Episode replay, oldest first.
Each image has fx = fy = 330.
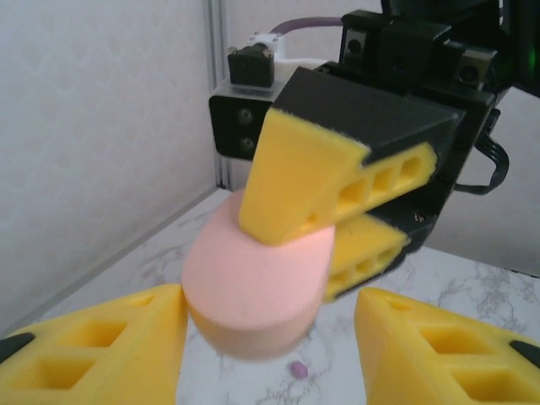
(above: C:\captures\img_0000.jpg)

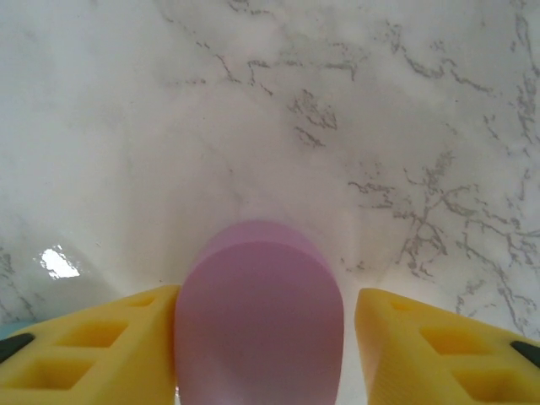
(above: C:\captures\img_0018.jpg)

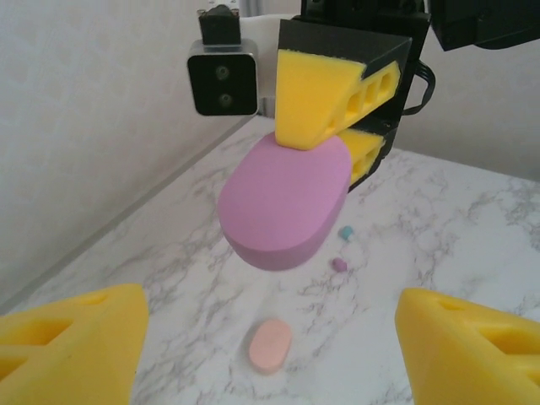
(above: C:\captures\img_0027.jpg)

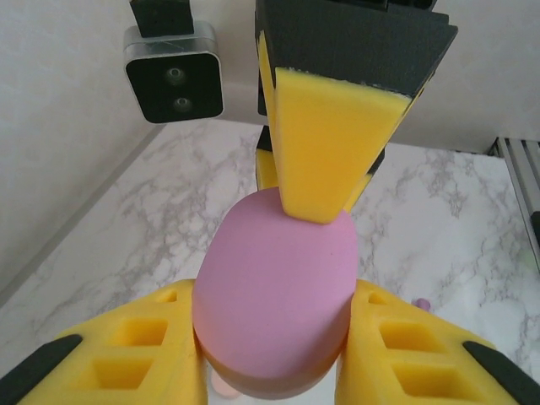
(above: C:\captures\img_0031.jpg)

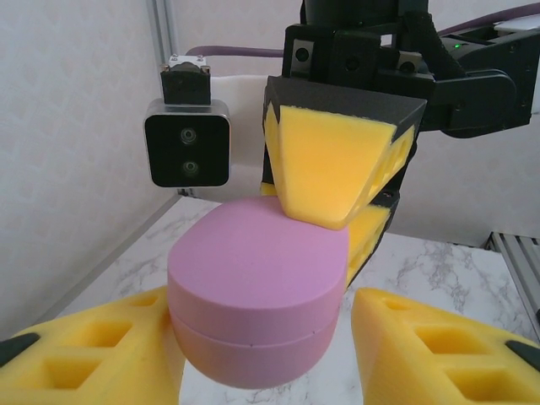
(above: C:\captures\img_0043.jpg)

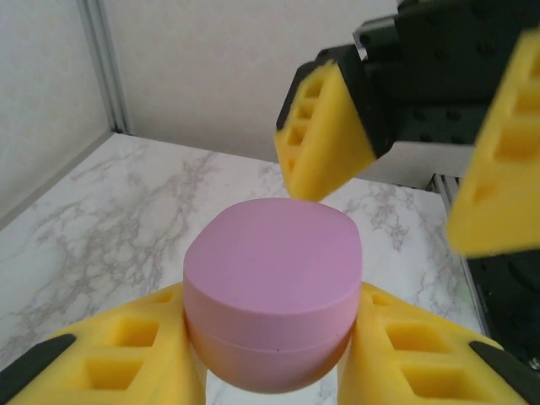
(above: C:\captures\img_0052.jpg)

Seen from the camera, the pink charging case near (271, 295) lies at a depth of 5.7 cm.
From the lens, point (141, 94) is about 73.1 cm away.
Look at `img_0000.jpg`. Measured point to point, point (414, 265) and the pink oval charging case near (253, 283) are 56.1 cm apart.
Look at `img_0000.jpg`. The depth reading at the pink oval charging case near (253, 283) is 8.6 cm.
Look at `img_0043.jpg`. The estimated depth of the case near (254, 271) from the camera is 6.7 cm.
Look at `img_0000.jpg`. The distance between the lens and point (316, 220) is 9.5 cm.
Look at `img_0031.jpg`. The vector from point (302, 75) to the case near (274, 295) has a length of 5.3 cm.
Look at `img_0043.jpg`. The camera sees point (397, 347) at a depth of 6.3 cm.
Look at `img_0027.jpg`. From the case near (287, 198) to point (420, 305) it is 5.4 cm.
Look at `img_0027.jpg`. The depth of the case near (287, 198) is 11.2 cm.
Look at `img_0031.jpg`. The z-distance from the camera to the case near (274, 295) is 7.6 cm.
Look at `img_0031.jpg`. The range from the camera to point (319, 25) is 8.7 cm.
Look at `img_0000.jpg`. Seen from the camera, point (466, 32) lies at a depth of 18.1 cm.
